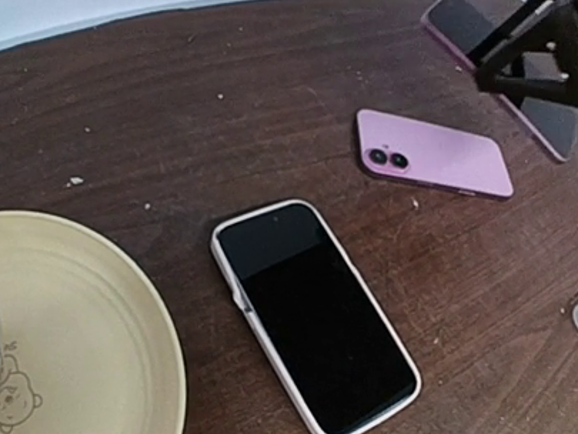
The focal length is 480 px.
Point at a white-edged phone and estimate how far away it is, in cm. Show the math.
Location: (338, 357)
Edges: (252, 211), (377, 423)
Apparent span = sqrt((377 - 252)^2 + (423 - 211)^2) = 246 px
Physical span ≈ 15.2 cm
Depth = focal length * physical span / apparent span = 480 * 15.2 / 246 = 29.7 cm
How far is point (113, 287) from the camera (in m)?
0.254
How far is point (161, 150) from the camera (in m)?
0.335
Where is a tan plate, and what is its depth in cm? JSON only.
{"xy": [94, 369], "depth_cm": 23.7}
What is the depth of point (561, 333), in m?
0.337
